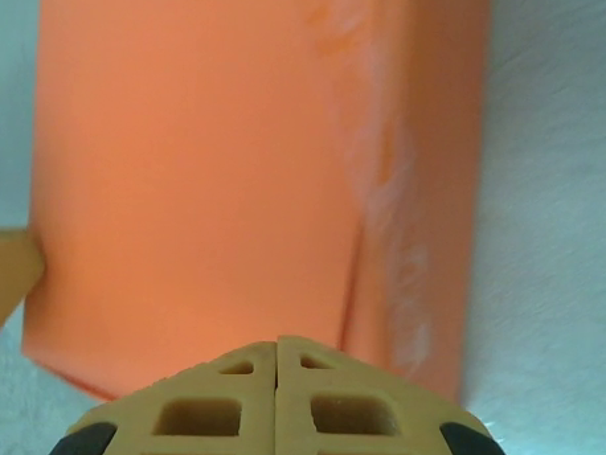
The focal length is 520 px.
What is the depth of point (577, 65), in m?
0.155
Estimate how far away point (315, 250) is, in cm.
13.1
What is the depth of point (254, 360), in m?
0.083
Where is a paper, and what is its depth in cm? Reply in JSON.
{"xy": [201, 113], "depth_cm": 15.5}
